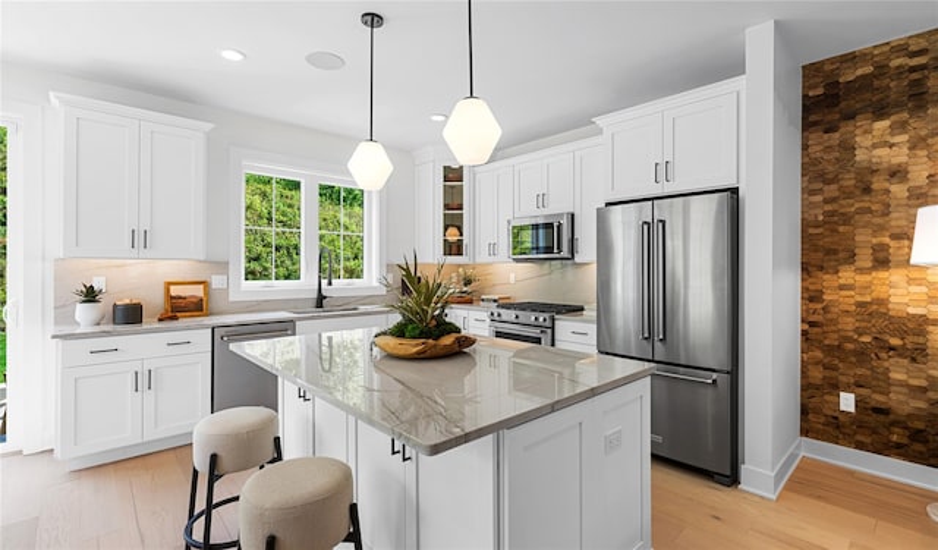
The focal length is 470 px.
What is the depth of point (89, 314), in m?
3.180
